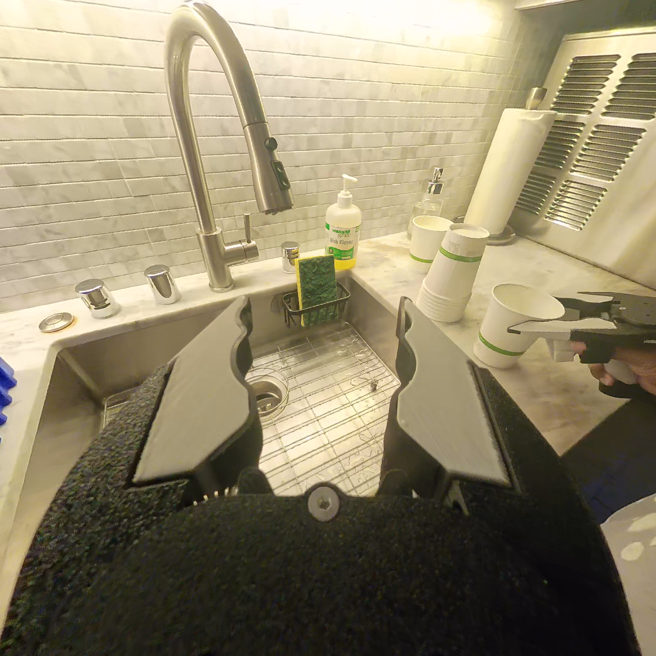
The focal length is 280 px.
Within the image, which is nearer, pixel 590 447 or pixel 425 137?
pixel 425 137

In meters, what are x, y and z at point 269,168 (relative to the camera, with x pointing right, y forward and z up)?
(-0.063, 0.294, 0.170)

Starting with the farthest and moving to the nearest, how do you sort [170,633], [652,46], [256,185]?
1. [652,46]
2. [256,185]
3. [170,633]

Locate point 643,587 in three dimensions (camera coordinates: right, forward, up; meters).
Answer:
(0.177, 0.154, -0.145)

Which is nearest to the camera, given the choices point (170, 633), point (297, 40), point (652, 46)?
point (170, 633)

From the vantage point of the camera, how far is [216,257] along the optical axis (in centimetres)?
52.1

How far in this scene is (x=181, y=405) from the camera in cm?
7.6

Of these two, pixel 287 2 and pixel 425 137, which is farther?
pixel 425 137

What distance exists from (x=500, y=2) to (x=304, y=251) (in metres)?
0.66

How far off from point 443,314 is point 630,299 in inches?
9.11

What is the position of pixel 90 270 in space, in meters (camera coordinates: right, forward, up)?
(-0.443, 0.513, 0.107)

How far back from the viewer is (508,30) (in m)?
0.62

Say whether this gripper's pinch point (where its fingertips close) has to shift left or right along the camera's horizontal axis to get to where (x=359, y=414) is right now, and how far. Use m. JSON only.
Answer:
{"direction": "right", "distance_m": 0.065}

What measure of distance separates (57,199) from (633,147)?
111.8 centimetres

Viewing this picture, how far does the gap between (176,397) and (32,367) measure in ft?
1.66

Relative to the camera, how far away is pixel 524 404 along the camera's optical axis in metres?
0.39

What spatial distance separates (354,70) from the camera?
0.53 meters

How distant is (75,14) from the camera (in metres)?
0.34

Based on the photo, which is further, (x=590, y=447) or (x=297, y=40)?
(x=590, y=447)

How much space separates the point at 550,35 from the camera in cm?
67.5

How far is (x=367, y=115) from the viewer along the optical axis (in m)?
0.58

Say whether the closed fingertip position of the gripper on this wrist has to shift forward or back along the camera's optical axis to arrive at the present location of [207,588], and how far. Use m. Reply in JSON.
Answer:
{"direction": "back", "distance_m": 0.111}

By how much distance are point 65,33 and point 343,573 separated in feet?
2.02

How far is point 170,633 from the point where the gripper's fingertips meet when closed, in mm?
130

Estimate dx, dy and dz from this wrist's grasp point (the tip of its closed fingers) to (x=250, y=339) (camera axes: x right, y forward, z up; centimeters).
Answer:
(-18.2, 49.3, -4.0)

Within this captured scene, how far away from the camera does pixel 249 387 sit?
83 mm

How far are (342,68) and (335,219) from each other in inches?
10.37
